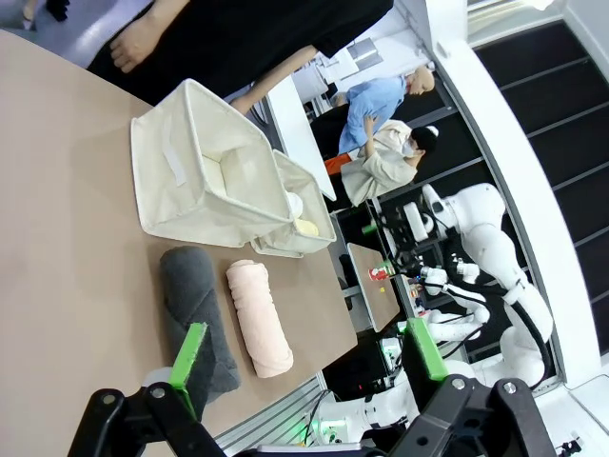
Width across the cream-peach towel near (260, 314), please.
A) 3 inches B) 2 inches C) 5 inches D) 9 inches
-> A
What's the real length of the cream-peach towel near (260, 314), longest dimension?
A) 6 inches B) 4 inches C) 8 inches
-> C
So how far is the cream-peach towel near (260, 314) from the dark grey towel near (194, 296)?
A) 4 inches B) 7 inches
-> B
